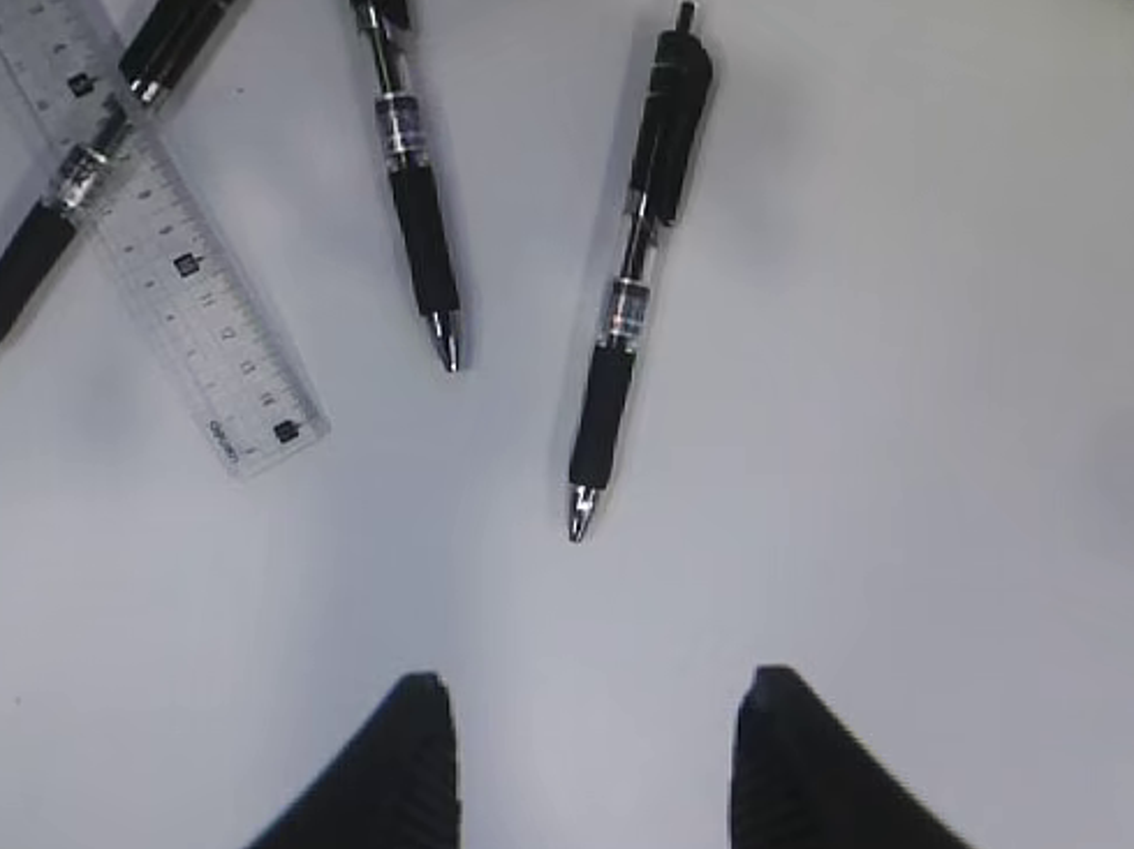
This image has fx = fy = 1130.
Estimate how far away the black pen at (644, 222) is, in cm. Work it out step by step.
Actual span ~ 13.6 cm
Edges: (569, 526), (693, 30)
Apparent span = sqrt((693 - 569)**2 + (526 - 30)**2) = 511 px
Depth = focal length * actual span / apparent span = 1130 * 13.6 / 511 = 30.1 cm
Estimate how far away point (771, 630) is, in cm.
32.2
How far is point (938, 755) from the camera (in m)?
0.328
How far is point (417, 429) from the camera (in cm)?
31.2
